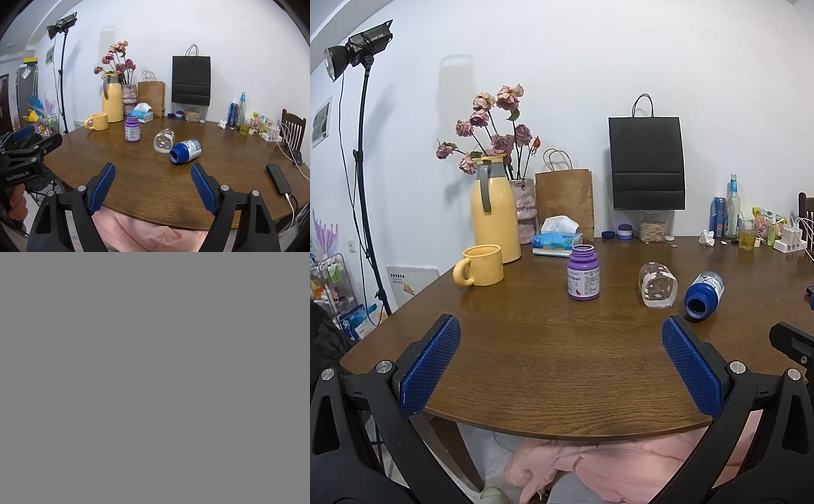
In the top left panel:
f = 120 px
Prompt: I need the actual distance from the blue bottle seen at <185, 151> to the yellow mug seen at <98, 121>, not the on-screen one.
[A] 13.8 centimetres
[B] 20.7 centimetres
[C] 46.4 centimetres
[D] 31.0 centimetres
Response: [C]

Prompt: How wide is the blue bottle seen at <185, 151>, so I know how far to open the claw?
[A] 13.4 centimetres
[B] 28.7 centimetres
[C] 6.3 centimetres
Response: [C]

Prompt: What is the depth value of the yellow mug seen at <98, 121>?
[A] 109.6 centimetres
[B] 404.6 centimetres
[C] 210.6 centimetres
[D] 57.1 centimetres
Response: [D]

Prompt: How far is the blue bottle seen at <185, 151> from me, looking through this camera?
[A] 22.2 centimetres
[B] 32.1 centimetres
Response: [B]

